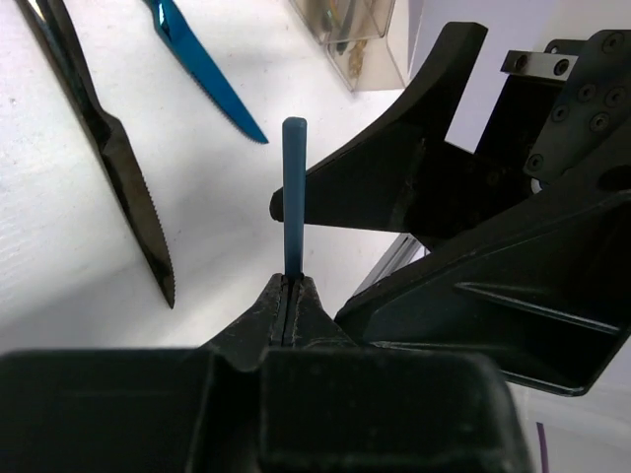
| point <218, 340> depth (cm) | 8.5 |
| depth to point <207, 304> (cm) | 28.0 |
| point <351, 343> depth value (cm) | 8.3 |
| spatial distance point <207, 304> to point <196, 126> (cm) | 12.3 |
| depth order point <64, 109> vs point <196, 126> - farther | point <196, 126> |
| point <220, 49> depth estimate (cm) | 25.8 |
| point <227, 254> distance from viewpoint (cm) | 29.1 |
